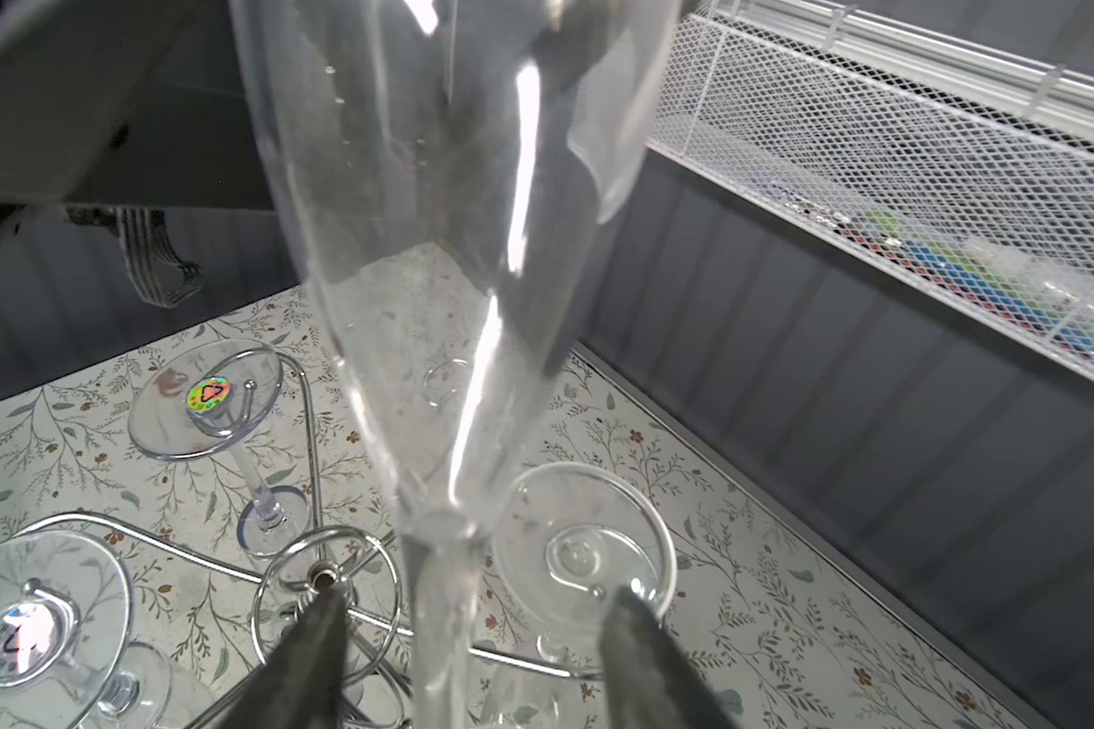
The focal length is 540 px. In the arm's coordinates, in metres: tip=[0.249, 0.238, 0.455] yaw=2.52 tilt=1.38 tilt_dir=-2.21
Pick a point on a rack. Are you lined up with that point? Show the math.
Rack: at (1074, 204)
Where the gripper would land if it went straight down: below the picture
Error right in the picture ≈ 0.358 m
Error up in the picture ≈ 0.243 m
Picture right, in the arm's axes = (cos(yaw), sin(yaw)) = (cos(2.52), sin(2.52)) = (-0.813, 0.582)
Picture up, in the arm's axes = (-sin(yaw), cos(yaw)) = (-0.582, -0.813)
Move = error right · picture right + error up · picture up = 0.358 · (-0.813, 0.582) + 0.243 · (-0.582, -0.813) = (-0.432, 0.011) m
Goal = tip + move = (0.249, 0.238) + (-0.432, 0.011) = (-0.183, 0.249) m
Length of the move = √((-0.432)² + 0.011²) = 0.432 m
Lined up (within 0.02 m)? 0.432 ≥ 0.02, so no
